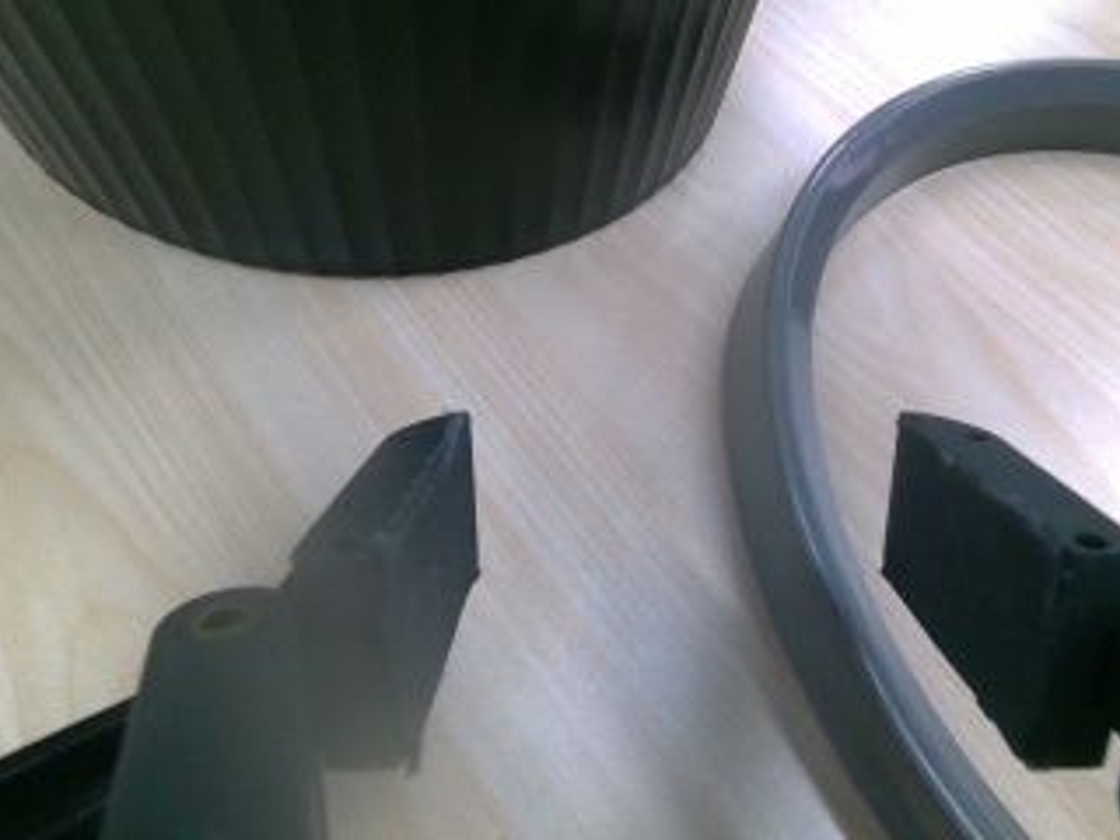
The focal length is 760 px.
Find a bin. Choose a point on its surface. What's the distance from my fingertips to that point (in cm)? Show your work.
Where the fingertips would meet: pixel (678, 463), depth ≈ 11.2 cm
Bin: pixel (351, 120), depth ≈ 13.3 cm
Ahead = object depth - fingertip depth = 13.3 - 11.2 = 2.1 cm
Right of the fingertips ≈ -5.6 cm
Down from the fingertips ≈ -5.9 cm
Straight-line distance = sqrt(ahead^2 + right^2 + down^2) = sqrt(2.1^2 + (-5.6)^2 + (-5.9)^2) = 8.4 cm
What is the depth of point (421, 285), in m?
0.17
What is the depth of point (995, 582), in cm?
7.9
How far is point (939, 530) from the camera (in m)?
0.09
